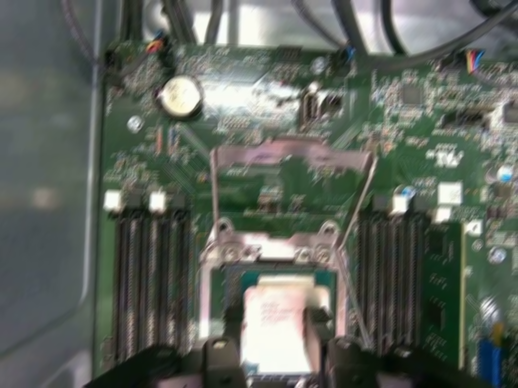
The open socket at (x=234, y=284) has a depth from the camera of 0.164 m.
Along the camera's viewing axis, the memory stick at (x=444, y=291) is 0.150 m out.
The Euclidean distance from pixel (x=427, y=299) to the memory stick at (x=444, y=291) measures 0.013 m.
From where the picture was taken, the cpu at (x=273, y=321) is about 0.159 m away.
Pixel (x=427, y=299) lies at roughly 0.161 m from the camera.
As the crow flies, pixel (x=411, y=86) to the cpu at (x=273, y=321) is 0.146 m.
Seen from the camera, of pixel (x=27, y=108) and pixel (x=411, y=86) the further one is pixel (x=411, y=86).
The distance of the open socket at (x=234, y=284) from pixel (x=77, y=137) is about 0.103 m.
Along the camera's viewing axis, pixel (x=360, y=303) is 0.169 m out.
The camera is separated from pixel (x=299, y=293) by 0.160 m.
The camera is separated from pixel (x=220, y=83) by 0.170 m.
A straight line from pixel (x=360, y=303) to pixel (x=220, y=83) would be 0.138 m long.
